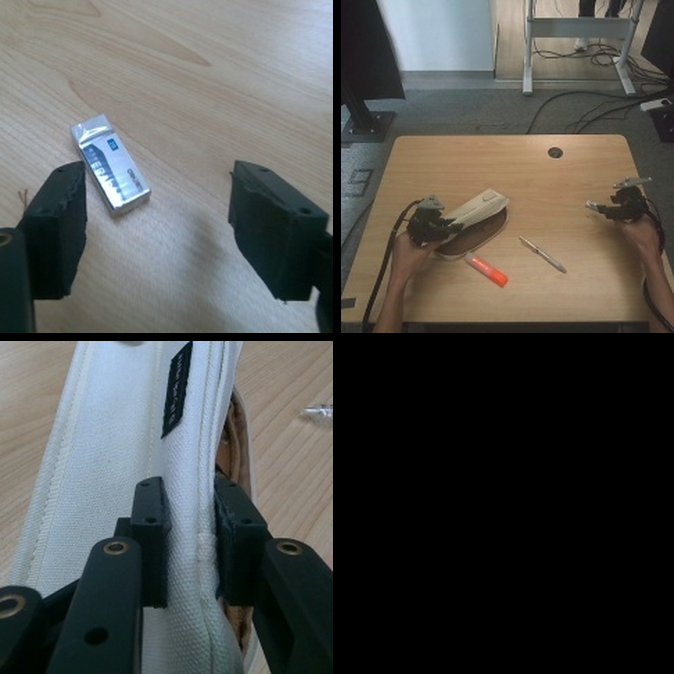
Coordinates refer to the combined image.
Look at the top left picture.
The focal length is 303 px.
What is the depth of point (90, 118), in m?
0.136
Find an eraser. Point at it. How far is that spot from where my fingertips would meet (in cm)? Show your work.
Where the fingertips would meet: at (156, 184), depth ≈ 11.2 cm
Eraser: at (110, 165), depth ≈ 12.6 cm
Forward = object depth - fingertip depth = 12.6 - 11.2 = 1.4 cm
Right of the fingertips ≈ -1.8 cm
Down from the fingertips ≈ -0.7 cm
Straight-line distance = sqrt(forward^2 + right^2 + down^2) = sqrt(1.4^2 + (-1.8)^2 + (-0.7)^2) = 2.4 cm
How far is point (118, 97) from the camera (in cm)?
15.4
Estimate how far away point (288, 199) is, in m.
0.074
